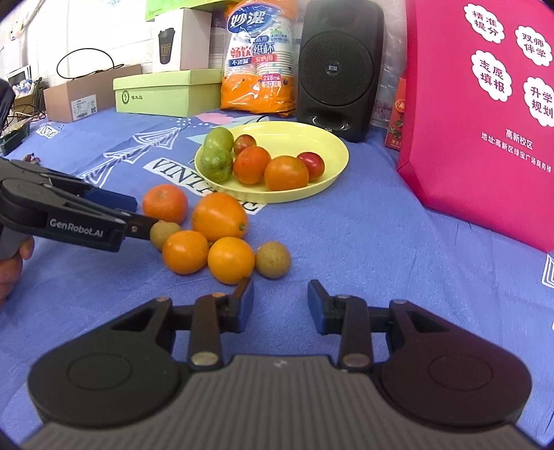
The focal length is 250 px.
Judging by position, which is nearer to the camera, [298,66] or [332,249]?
[332,249]

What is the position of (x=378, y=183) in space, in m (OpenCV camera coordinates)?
(0.116, -0.045, 0.286)

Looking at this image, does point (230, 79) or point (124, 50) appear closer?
point (230, 79)

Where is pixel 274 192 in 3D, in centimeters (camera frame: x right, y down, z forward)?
(-0.5, -2.8, 24.2)

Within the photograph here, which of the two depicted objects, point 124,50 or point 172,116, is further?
point 124,50

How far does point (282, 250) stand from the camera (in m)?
0.178

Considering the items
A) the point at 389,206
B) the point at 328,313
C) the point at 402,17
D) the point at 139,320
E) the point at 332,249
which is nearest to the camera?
the point at 139,320

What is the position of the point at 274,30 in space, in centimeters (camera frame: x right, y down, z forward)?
(-0.9, -36.3, 39.0)

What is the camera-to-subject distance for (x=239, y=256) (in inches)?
6.51

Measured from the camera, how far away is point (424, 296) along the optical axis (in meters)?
0.169

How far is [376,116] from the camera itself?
1.531ft

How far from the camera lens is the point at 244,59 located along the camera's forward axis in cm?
42.3

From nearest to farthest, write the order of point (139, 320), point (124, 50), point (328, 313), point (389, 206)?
1. point (139, 320)
2. point (328, 313)
3. point (389, 206)
4. point (124, 50)

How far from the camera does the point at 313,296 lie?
0.113m

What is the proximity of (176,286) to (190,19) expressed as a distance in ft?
1.823

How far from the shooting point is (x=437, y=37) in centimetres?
21.1

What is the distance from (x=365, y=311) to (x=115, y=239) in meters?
0.133

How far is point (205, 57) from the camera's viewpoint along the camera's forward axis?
50.4cm

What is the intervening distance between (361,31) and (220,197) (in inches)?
12.59

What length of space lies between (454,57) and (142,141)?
0.467m

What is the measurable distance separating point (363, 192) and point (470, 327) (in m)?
0.179

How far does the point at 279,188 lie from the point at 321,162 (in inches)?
2.34

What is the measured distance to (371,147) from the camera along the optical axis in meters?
0.360
